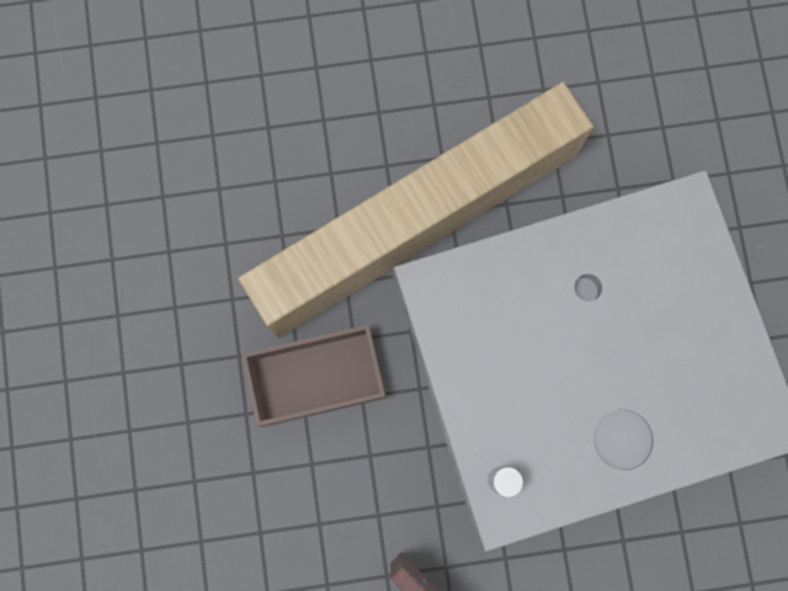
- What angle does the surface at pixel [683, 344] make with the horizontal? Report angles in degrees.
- 0°.
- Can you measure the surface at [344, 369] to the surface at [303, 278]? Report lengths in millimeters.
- 66 millimetres.
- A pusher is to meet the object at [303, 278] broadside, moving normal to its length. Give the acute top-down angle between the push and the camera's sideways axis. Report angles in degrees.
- 57°.
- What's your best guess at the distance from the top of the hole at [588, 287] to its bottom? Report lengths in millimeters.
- 13 millimetres.
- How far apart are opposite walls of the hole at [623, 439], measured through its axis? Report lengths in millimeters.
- 30 millimetres.
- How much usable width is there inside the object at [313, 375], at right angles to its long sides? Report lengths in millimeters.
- 33 millimetres.
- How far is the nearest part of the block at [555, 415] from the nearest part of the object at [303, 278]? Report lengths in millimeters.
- 4 millimetres.
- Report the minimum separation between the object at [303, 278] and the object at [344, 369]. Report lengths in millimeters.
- 7 millimetres.
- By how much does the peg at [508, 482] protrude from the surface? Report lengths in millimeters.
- 31 millimetres.
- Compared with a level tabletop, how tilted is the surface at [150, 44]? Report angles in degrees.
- 0°.
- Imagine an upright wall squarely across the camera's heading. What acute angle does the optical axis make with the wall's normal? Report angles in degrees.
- 81°.
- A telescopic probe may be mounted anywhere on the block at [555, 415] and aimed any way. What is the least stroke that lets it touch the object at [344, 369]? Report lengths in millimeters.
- 21 millimetres.
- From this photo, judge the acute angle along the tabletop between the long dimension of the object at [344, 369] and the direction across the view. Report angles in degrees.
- 13°.
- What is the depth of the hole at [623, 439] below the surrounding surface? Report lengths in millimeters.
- 4 millimetres.
